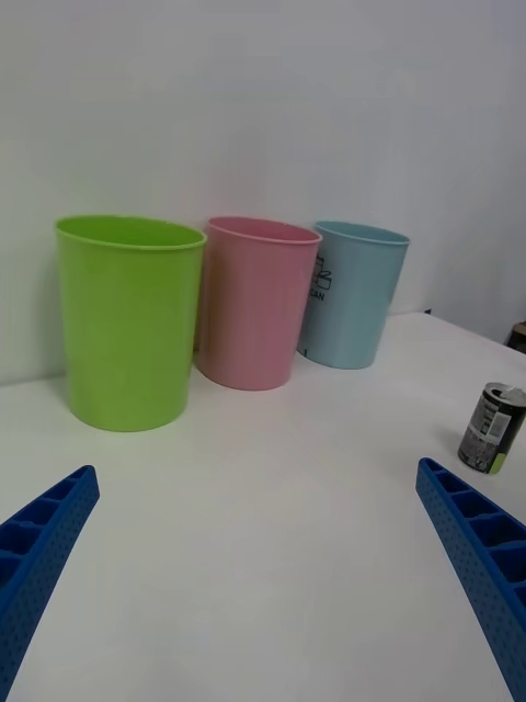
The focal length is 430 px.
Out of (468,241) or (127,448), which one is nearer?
(127,448)

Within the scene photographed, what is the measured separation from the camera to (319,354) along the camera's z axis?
0.707 meters

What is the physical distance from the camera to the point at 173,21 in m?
0.476

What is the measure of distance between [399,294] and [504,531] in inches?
35.48

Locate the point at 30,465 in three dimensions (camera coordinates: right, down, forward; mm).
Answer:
(-227, 110, 420)

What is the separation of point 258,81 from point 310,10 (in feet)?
0.388

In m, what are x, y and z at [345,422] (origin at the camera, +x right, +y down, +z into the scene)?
(0.110, 0.091, 0.564)

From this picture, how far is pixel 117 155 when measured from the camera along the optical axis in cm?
50.3

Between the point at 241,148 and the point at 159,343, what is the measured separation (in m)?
0.314

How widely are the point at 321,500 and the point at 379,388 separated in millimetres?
280

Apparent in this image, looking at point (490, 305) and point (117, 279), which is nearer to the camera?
point (117, 279)

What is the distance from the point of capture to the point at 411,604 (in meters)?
0.342

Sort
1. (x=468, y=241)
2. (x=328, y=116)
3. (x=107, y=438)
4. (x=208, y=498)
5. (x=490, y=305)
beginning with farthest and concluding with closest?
(x=490, y=305), (x=468, y=241), (x=328, y=116), (x=107, y=438), (x=208, y=498)

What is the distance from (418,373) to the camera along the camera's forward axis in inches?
28.84

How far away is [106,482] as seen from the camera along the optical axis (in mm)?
417

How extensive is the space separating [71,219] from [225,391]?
0.931 ft

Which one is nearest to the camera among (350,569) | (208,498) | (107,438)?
(350,569)

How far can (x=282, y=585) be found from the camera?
342 mm

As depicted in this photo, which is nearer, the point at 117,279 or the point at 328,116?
the point at 117,279

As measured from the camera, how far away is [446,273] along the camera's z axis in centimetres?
105.5

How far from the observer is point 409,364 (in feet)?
2.503

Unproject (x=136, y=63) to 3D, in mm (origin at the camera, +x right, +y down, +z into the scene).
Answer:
(-138, -320, 471)

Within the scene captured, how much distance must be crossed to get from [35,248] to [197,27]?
31.6 centimetres
